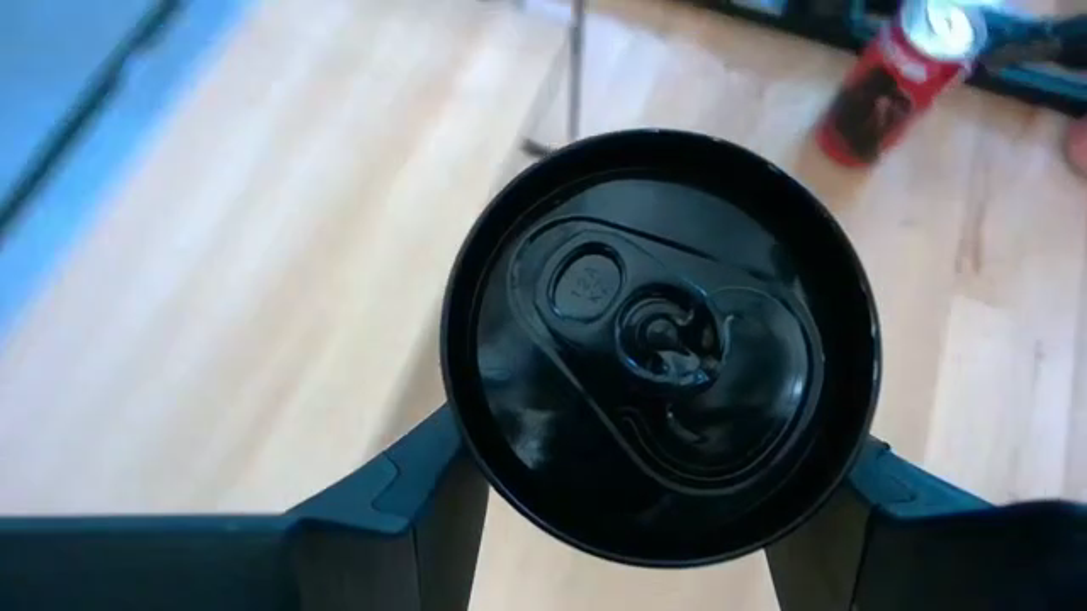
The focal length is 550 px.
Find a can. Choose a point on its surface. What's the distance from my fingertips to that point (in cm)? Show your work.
Where the fingertips would meet: pixel (599, 407), depth: about 11.0 cm
Can: pixel (919, 58), depth: about 35.7 cm
Ahead = object depth - fingertip depth = 35.7 - 11.0 = 24.7 cm
Right of the fingertips: about 23.4 cm
Down from the fingertips: about -18.5 cm
Total distance = sqrt(ahead^2 + right^2 + down^2) = sqrt(24.7^2 + 23.4^2 + (-18.5)^2) = 38.7 cm
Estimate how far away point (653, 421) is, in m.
0.074
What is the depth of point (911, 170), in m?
0.463
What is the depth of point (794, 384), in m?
0.073
